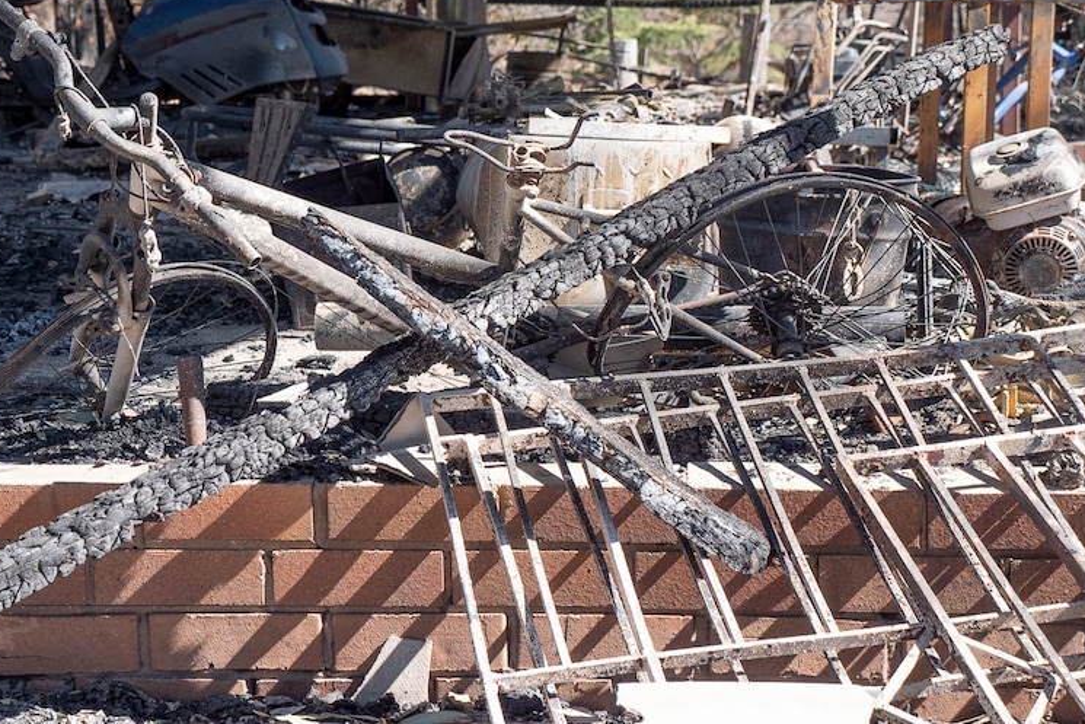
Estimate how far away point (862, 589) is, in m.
3.145
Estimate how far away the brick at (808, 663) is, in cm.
318.0
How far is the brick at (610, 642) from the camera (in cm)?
318.8
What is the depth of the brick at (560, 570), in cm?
316.4
